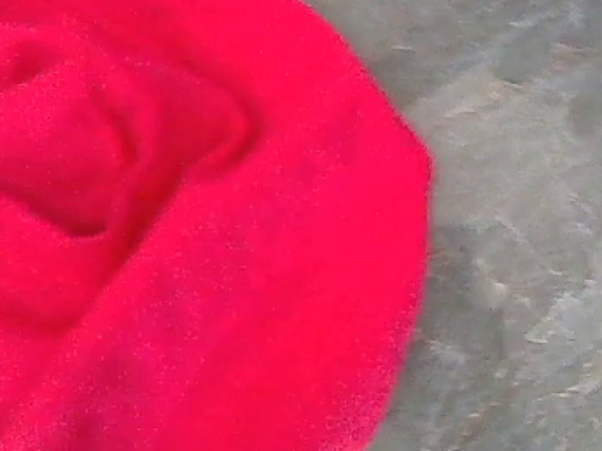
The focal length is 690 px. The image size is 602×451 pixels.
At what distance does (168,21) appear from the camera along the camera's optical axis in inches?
9.14

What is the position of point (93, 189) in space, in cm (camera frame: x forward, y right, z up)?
(23.2, -6.6, 1.1)

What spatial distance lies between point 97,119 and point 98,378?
8.1 cm

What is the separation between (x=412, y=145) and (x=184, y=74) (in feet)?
0.248

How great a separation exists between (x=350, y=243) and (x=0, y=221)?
112 mm

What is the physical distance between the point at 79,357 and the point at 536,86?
0.549 feet

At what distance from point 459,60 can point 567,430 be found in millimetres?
124

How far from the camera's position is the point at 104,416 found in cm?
22.3

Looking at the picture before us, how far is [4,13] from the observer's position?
0.779 feet

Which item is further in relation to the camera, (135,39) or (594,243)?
(135,39)

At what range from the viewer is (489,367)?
212 millimetres

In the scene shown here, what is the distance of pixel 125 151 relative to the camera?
0.229 m

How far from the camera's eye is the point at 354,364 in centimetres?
21.4

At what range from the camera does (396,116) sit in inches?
8.63

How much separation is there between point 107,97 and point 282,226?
0.069 meters

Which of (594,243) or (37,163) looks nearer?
(594,243)

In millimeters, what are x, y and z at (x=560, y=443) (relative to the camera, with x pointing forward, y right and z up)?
(207, 83, -70)

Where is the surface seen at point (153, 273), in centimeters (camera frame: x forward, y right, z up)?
(21.9, -4.5, -1.5)

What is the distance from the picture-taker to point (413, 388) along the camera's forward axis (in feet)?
0.710

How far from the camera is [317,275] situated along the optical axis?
0.718ft

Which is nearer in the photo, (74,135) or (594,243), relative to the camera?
(594,243)
